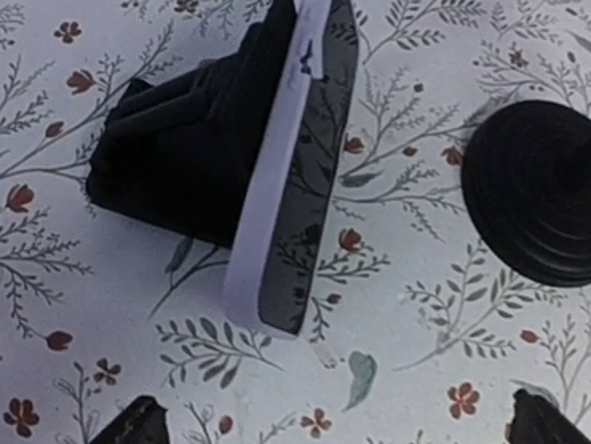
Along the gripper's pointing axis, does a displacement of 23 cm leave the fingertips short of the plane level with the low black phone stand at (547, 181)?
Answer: no
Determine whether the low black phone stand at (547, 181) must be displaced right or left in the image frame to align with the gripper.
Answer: left
